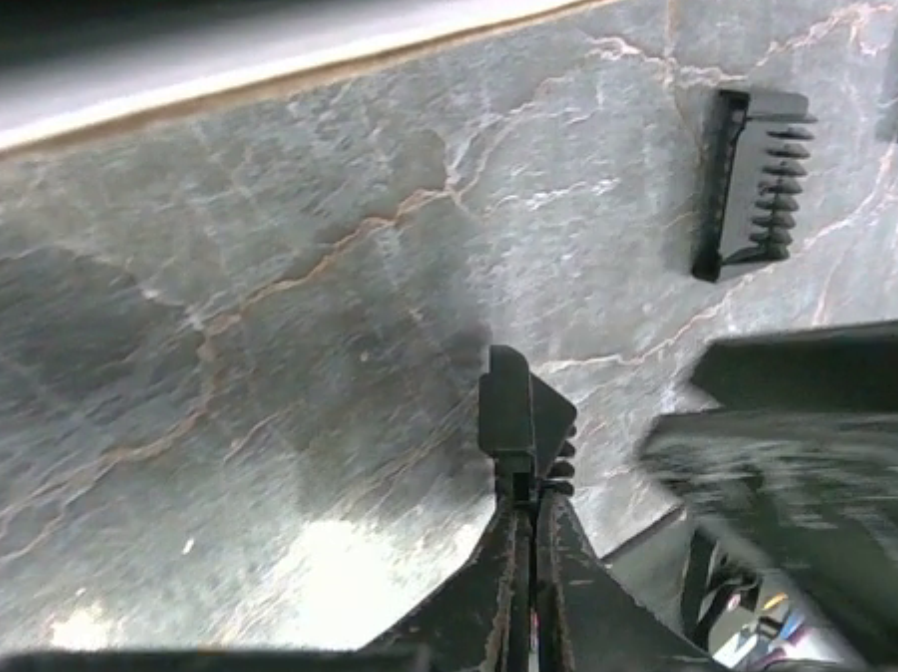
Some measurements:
Work out how long the black comb guard located at (757,166) is. 47 mm.
